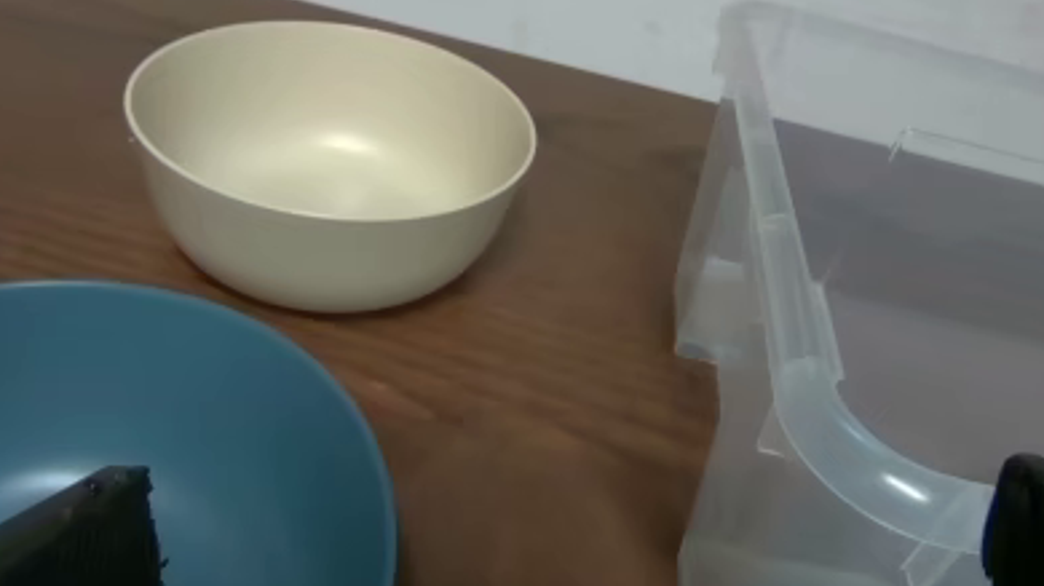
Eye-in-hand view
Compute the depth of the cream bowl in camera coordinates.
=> 43.9 cm
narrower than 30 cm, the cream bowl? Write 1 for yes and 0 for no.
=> 1
